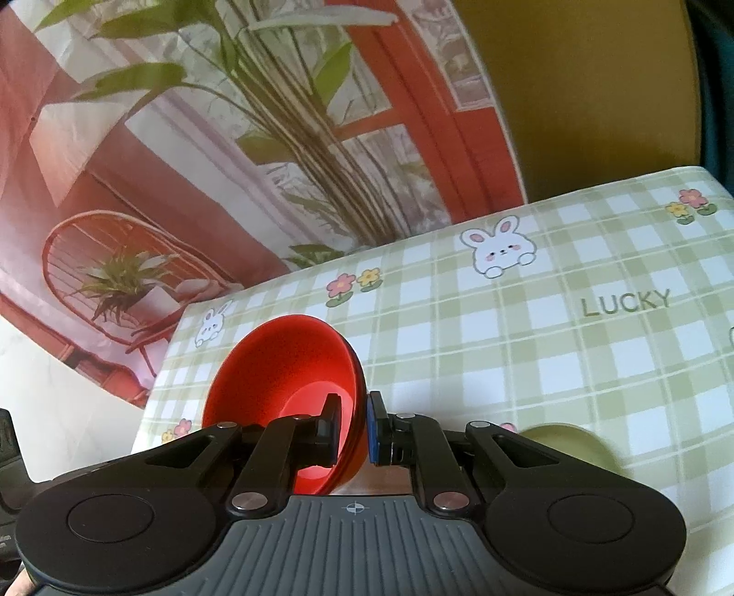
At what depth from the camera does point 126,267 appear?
552 millimetres

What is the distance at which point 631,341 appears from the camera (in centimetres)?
21.5

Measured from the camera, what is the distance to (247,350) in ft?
0.658

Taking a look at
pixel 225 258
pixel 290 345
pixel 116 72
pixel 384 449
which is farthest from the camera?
pixel 225 258

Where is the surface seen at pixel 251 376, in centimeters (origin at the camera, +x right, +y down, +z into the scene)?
(-6.2, 3.4, 20.5)

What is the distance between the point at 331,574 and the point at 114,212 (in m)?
0.589

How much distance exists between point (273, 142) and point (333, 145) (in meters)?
0.075

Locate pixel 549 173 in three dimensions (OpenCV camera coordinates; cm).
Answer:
(25.8, -19.3, 36.6)

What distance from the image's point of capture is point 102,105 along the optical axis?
28.6 cm

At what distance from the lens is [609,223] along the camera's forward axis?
0.283 meters

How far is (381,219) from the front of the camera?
1.554ft

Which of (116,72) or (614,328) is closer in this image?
(614,328)

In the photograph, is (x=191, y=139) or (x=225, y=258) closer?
(x=191, y=139)

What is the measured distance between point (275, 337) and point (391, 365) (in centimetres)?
16.4

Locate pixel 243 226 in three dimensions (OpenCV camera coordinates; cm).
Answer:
(-16.8, -14.7, 50.2)

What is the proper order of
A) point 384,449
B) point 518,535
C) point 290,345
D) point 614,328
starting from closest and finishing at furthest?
point 518,535, point 384,449, point 290,345, point 614,328

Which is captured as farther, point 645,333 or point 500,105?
point 500,105

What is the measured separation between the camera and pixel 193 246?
53.4 centimetres

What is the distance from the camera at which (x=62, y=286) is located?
0.555 meters

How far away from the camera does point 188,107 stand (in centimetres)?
31.9

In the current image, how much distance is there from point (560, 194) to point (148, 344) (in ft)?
3.089

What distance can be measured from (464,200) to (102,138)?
50.3 cm

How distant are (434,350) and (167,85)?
424 millimetres
